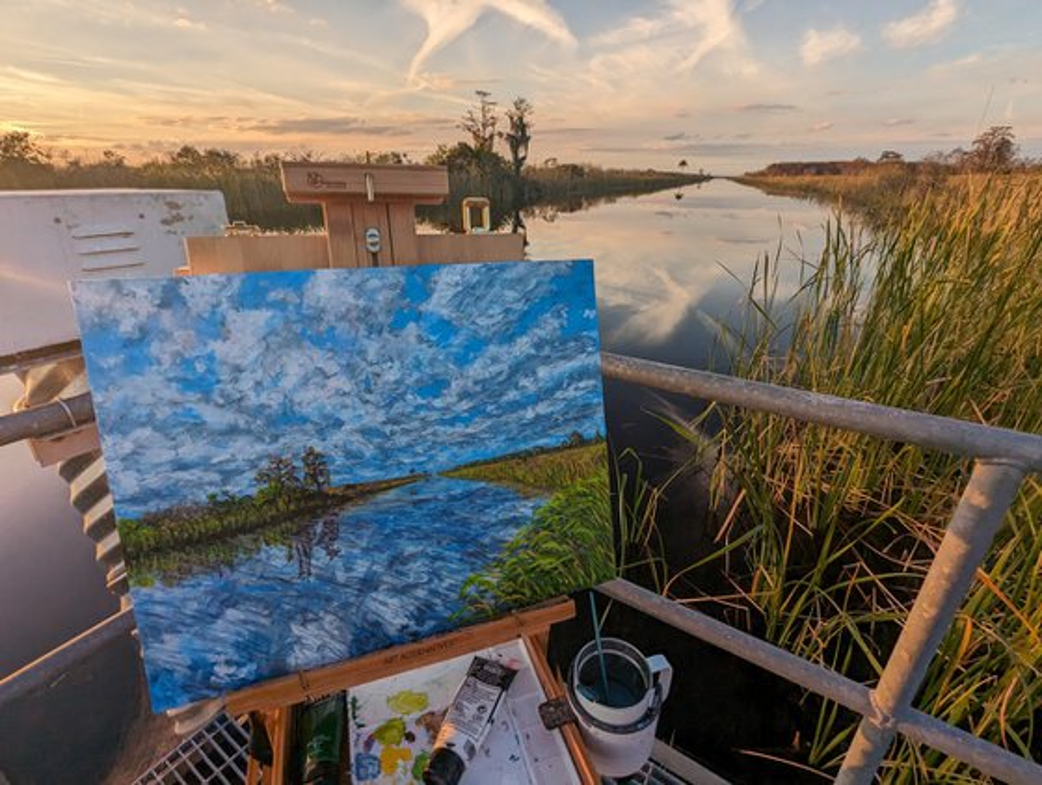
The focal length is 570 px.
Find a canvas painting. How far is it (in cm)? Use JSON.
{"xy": [345, 458], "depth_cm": 66.3}
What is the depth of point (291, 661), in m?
0.68
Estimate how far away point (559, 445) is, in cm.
77.4
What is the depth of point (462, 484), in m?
0.72
